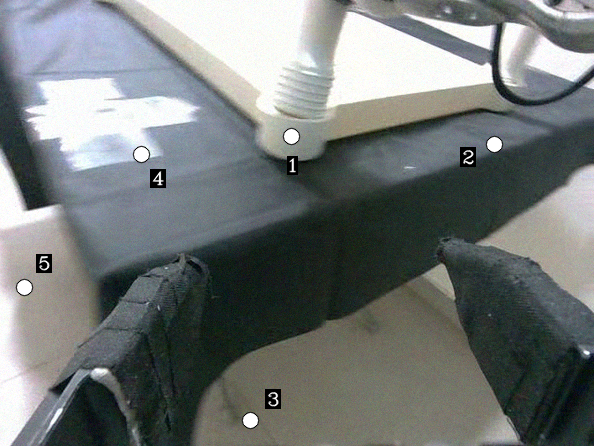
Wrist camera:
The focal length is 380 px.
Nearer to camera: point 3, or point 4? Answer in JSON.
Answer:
{"result": "point 4"}
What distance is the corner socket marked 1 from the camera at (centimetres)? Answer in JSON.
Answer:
{"result_cm": 26.7}
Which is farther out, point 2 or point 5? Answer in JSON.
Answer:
{"result": "point 5"}
